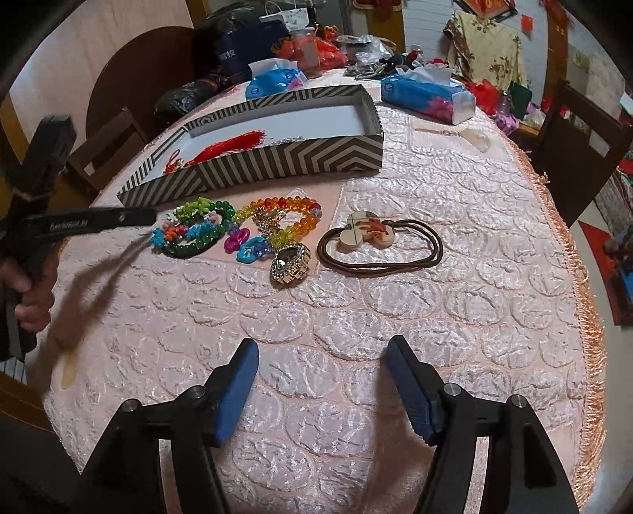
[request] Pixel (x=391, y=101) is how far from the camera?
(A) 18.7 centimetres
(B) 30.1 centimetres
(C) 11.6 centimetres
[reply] B
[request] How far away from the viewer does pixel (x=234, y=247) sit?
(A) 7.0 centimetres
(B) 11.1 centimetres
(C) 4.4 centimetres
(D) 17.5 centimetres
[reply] D
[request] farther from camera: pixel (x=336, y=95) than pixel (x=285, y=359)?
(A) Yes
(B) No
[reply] A
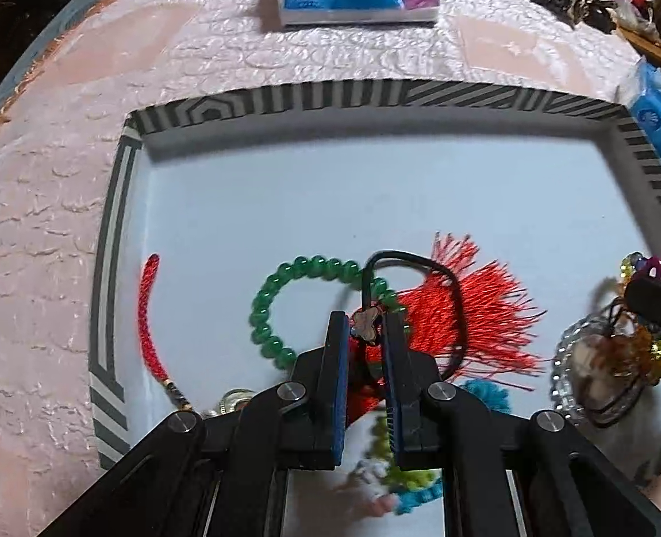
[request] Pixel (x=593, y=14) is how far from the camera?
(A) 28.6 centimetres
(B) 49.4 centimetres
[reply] A
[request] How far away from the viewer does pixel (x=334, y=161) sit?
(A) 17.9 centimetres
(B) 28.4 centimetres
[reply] A
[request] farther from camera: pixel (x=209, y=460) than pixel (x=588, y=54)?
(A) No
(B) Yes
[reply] A
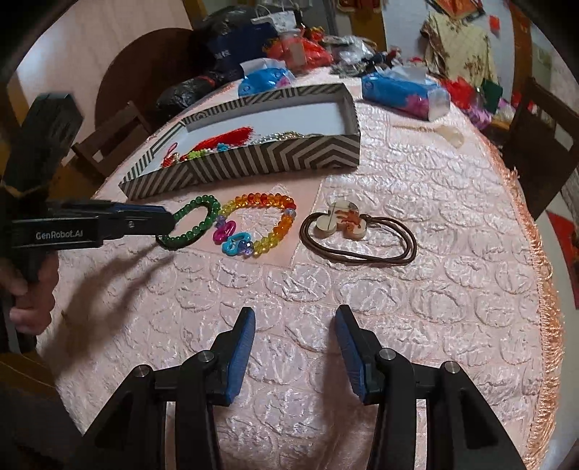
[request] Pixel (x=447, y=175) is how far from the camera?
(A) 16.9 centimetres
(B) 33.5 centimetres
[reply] A
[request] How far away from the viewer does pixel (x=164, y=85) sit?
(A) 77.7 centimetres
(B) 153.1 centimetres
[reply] A
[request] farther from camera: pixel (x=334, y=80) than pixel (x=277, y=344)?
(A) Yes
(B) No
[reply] A
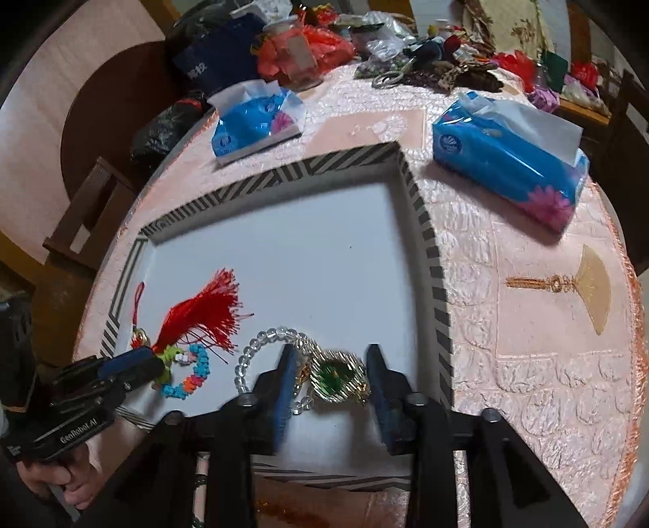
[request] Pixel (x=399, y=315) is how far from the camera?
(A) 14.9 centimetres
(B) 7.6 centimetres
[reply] A
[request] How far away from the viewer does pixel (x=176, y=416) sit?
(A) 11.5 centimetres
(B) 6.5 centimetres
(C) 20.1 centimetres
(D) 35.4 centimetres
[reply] B
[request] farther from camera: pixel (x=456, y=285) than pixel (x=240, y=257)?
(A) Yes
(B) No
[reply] B
